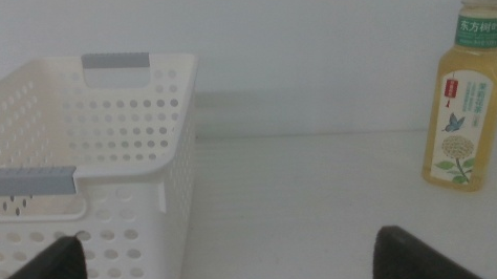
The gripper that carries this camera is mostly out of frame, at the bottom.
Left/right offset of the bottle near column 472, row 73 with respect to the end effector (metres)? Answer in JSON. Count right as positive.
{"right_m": 0.238}

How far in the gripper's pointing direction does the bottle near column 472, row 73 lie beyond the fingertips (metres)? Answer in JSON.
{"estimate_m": 0.343}

